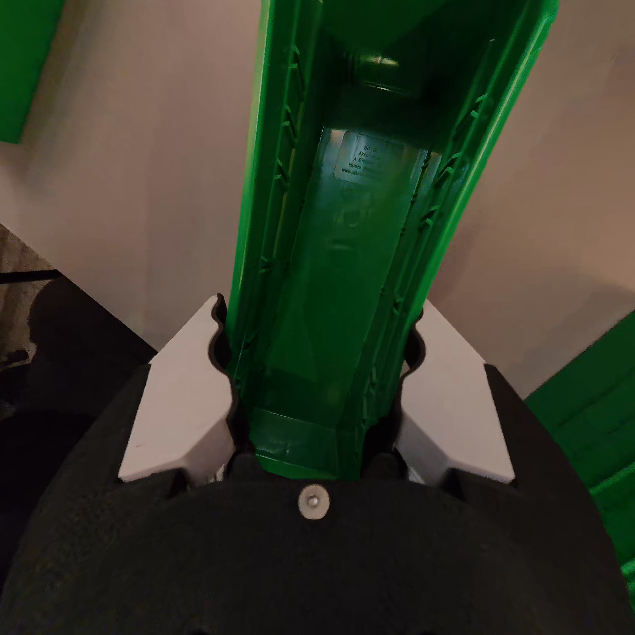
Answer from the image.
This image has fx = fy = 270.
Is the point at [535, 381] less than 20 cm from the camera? No.
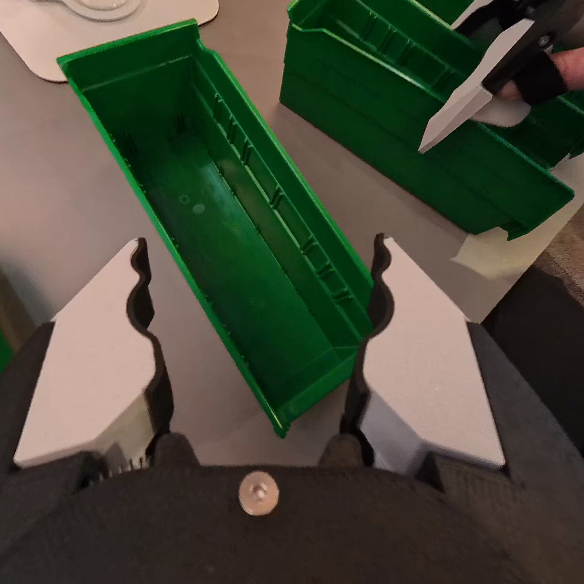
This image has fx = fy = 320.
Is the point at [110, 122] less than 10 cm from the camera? No.
